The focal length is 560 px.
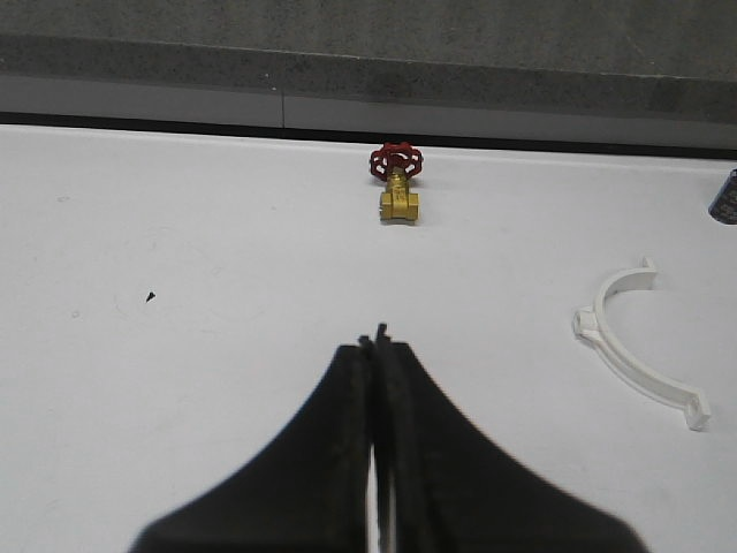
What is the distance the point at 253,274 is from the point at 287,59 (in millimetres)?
221

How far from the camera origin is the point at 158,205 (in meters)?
0.509

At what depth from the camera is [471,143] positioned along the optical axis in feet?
2.042

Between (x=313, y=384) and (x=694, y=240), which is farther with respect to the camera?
(x=694, y=240)

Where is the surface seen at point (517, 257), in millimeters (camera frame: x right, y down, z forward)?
(130, 6, 496)

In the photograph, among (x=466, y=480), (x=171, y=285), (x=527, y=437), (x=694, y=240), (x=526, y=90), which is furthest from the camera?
(x=526, y=90)

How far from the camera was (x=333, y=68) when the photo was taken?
1.809 ft

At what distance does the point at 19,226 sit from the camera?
47.6 centimetres

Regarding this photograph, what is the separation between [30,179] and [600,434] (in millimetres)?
520

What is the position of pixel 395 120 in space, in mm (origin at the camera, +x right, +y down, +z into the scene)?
(28, -139, 600)

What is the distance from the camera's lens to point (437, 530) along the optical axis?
0.201ft

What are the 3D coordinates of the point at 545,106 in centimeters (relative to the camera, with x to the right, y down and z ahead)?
(18.2, -15.0, 58.8)

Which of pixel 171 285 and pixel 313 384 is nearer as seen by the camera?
pixel 313 384

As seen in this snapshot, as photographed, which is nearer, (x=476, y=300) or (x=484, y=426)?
(x=484, y=426)

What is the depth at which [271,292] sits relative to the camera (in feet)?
1.459

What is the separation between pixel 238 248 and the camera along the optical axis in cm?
47.9

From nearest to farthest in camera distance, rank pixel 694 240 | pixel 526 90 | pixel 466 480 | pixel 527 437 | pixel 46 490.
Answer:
pixel 466 480 → pixel 46 490 → pixel 527 437 → pixel 694 240 → pixel 526 90

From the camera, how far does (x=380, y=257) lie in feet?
1.585

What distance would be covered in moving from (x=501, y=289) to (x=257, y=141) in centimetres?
30.1

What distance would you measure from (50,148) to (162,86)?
12.5 centimetres

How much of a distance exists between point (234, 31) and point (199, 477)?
1.287ft

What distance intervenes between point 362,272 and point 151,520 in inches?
9.15

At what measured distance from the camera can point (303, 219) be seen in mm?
513
